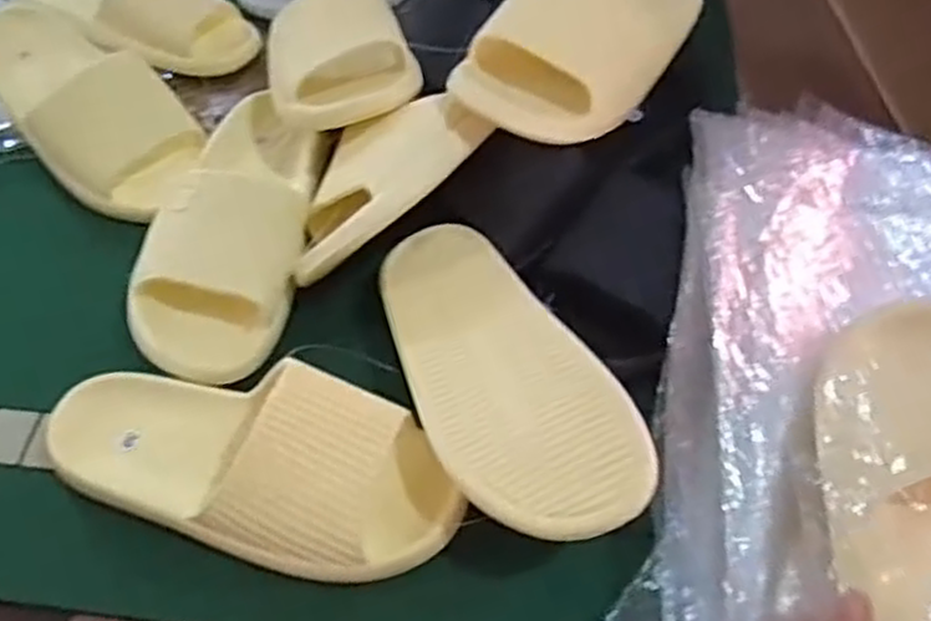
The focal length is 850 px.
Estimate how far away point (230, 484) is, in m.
0.458
